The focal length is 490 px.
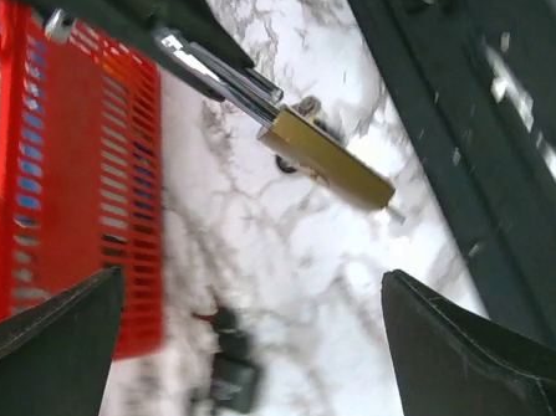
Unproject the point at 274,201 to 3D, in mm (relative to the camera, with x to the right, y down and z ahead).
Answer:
(-4, -7, 538)

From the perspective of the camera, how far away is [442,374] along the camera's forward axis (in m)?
0.099

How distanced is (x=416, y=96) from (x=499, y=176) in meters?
0.114

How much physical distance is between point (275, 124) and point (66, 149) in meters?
0.362

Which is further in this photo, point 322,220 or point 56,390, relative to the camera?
point 322,220

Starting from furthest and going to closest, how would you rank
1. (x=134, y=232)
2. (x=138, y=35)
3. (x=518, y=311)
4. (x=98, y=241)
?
1. (x=134, y=232)
2. (x=98, y=241)
3. (x=518, y=311)
4. (x=138, y=35)

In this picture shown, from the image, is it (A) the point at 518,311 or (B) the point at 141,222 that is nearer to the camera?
(A) the point at 518,311

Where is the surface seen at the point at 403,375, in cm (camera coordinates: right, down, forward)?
(3.3, 4.5, 12.8)

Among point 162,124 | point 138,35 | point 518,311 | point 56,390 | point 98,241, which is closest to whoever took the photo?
point 56,390

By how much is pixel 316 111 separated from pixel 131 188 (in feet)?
0.731

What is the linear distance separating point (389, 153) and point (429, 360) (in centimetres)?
39.0

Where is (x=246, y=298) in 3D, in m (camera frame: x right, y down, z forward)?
(-0.034, 0.100, 0.533)

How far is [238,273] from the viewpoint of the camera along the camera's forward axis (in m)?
0.545

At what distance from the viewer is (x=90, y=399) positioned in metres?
0.121

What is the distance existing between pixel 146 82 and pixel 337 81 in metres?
0.248

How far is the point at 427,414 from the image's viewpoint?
0.109 metres

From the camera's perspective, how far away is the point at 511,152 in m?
0.421

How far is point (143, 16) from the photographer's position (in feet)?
0.587

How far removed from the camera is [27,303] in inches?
15.23

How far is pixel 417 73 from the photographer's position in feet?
1.578

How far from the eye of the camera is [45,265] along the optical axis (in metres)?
0.416

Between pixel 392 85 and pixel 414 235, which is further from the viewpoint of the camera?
pixel 392 85

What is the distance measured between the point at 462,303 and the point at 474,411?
0.360m
